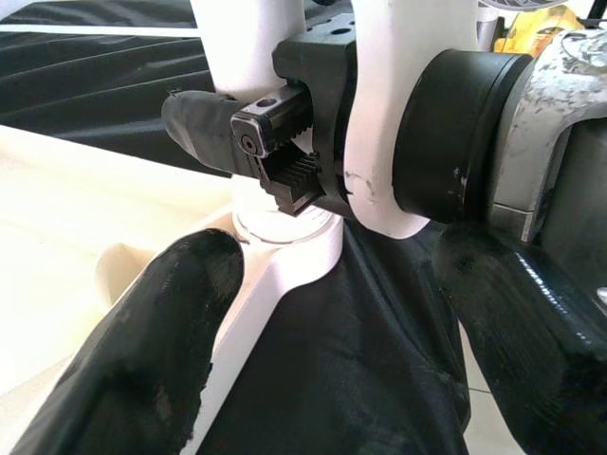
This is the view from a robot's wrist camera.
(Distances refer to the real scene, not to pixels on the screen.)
The straight-line distance between pixel (515, 100) and pixel (349, 188) is four centimetres.
Pixel (101, 338) lies at roughly six centimetres from the camera.
The range from the camera to pixel (584, 214) is eight centimetres.
Looking at pixel (531, 160) and pixel (370, 168), the one further back is pixel (370, 168).
Pixel (460, 172) appears at a camera distance of nine centimetres.
